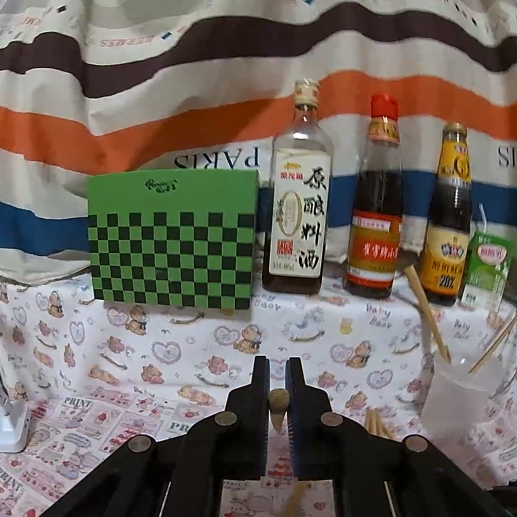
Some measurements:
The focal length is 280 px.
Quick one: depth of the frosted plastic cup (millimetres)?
around 246 mm
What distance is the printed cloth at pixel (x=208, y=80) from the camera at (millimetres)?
around 250 mm
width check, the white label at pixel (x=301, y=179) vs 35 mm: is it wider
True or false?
true
